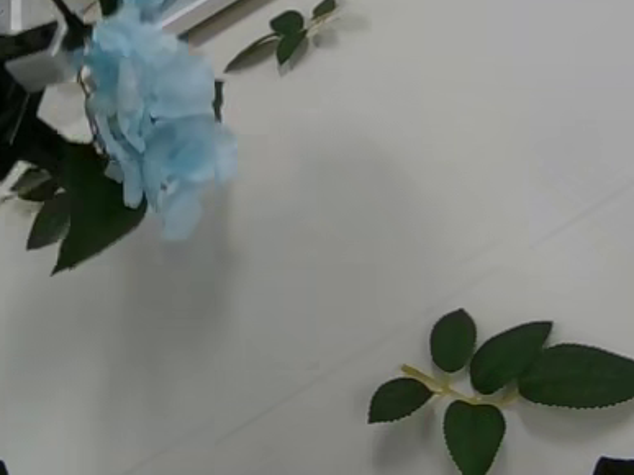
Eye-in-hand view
Input: From this photo, how wide is the large serrated green leaf at x=505, y=359?
Output: 2.6 cm.
Input: As seen in the photo, which lies farther from the camera: the green flower stem at x=431, y=384 or the leaf sprig at x=472, y=431?
Output: The green flower stem.
Input: How far is the large serrated green leaf at x=505, y=359 from me, looking through this camera?
Output: 37.2 cm.
Input: real length of the large serrated green leaf at x=505, y=359?
Output: 5.3 cm.
